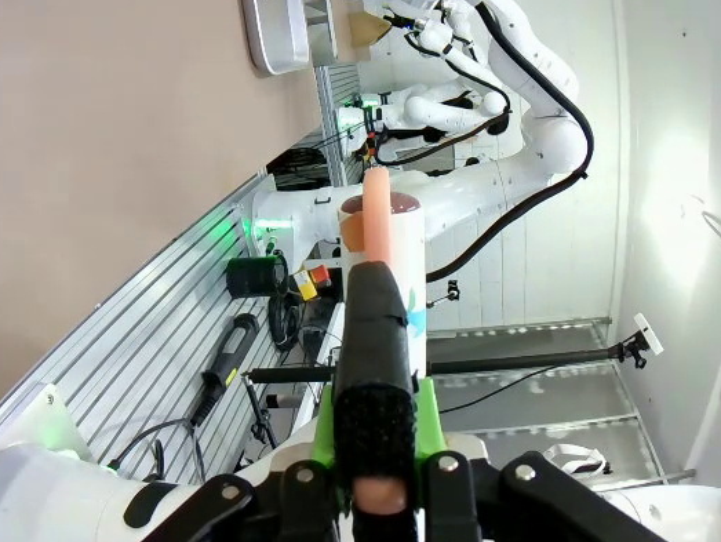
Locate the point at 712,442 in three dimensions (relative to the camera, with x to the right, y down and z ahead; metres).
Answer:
(2.173, 1.041, 2.411)

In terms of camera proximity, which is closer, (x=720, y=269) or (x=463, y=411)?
(x=720, y=269)

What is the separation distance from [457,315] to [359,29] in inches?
113.59

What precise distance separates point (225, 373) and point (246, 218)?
13.77 inches

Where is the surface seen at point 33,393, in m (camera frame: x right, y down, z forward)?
(-0.335, 0.123, 0.423)

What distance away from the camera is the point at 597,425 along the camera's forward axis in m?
3.422

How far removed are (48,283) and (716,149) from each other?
3128 millimetres

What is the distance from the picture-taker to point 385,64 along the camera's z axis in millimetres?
3600

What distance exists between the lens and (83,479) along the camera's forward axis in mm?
343

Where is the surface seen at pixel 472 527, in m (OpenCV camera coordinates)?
(0.021, 0.049, 0.084)

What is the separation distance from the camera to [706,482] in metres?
2.408

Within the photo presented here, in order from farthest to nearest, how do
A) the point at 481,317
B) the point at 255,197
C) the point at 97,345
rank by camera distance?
the point at 481,317 → the point at 255,197 → the point at 97,345

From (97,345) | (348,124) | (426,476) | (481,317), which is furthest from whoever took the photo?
(481,317)

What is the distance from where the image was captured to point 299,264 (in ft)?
3.672

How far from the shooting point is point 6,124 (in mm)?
264

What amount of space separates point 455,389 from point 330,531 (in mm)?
4043

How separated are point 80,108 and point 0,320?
0.598 ft

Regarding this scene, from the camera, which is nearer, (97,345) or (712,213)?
(97,345)

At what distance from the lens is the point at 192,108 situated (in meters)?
0.535

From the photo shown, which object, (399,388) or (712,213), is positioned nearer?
(399,388)

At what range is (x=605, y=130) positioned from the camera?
3672 millimetres

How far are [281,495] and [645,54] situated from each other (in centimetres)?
395.5

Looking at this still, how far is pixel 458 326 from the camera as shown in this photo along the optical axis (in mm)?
4683
